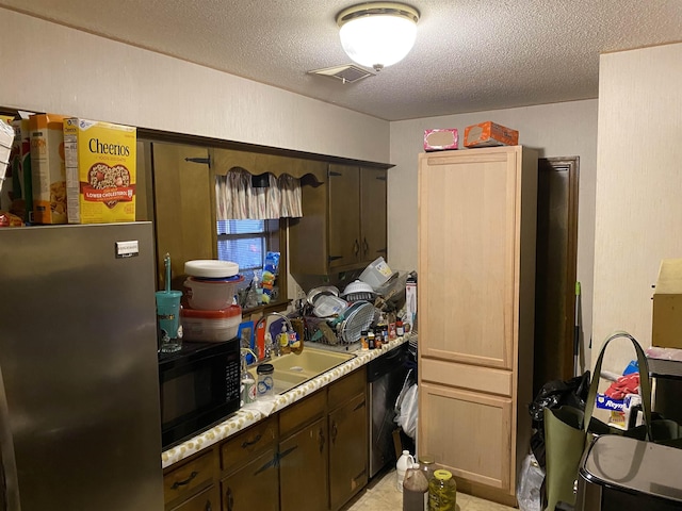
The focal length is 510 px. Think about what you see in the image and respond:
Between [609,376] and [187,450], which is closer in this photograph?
[187,450]

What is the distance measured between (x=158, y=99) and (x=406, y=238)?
2.34 m

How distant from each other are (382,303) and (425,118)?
1.45 meters

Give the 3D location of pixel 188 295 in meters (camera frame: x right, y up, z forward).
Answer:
(-0.67, -0.18, 2.25)

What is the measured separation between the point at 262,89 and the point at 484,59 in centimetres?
116

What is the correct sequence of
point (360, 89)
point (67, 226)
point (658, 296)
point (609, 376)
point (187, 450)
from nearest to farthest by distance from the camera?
point (658, 296) → point (67, 226) → point (187, 450) → point (609, 376) → point (360, 89)

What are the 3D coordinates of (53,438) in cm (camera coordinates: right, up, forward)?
(-77, -49, 137)

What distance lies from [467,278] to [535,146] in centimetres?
115

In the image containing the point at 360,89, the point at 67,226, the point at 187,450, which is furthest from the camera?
the point at 360,89

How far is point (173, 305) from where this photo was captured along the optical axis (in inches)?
79.4

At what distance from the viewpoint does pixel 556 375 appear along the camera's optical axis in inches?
142

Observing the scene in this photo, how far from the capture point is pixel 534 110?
3.50 meters

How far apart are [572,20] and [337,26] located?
0.86 meters

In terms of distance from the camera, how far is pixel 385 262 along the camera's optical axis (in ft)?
13.1

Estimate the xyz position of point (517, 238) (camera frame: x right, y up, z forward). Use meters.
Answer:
(1.00, 0.09, 2.90)

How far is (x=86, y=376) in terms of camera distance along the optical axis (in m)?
1.45

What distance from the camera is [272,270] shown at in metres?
3.27

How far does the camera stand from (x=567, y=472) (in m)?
0.99

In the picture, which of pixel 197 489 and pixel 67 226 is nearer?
pixel 67 226

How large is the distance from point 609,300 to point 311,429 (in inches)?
62.9

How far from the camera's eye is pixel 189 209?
7.69 ft

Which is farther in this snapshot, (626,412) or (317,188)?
(317,188)

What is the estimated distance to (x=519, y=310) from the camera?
2969 mm
